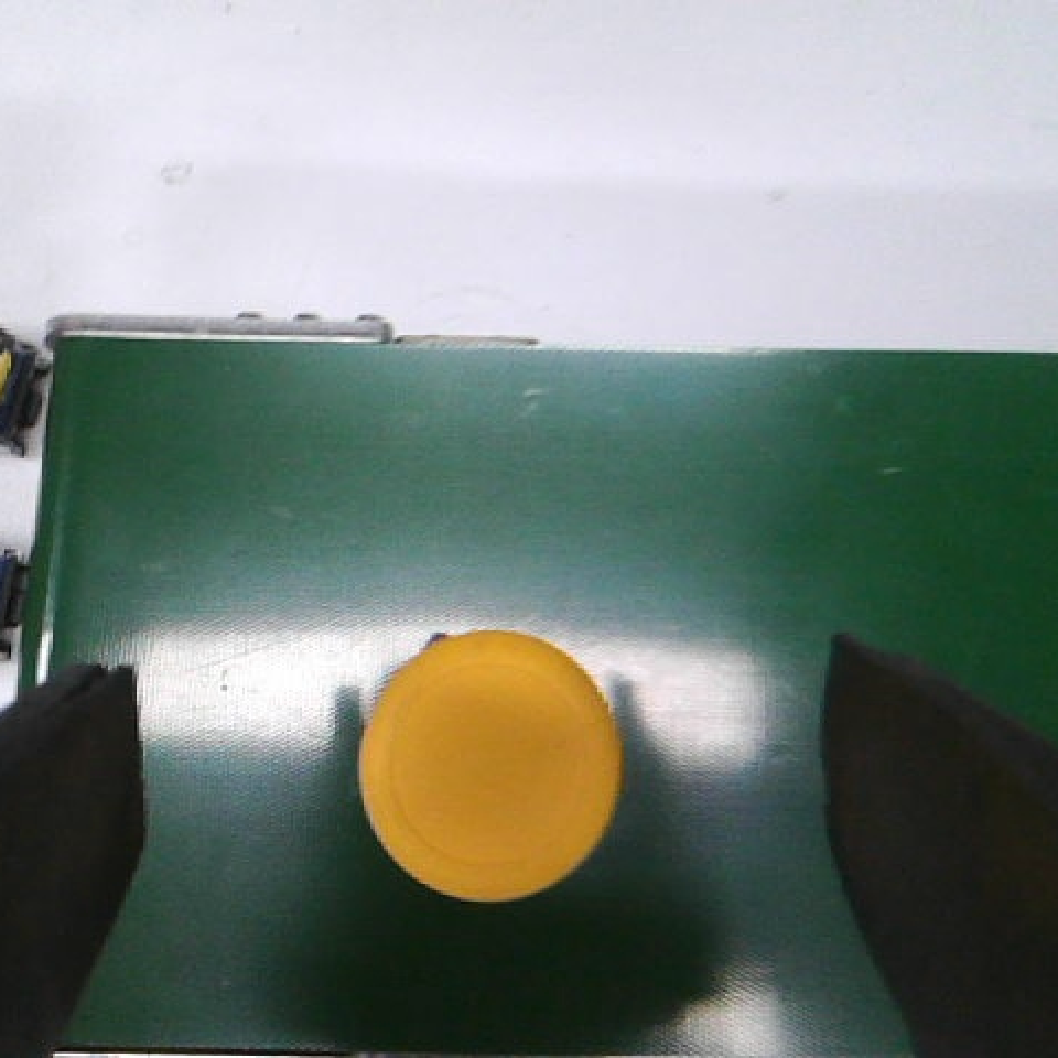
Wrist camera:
Give your best guess for how wide the yellow button is.
3.7 centimetres.
If you measured straight from the yellow button at (x=492, y=761) to the belt at (x=876, y=505) with a ruler, what would you get?
12.7 centimetres.
Which has the larger distance to the camera, the belt or the yellow button?
The belt.
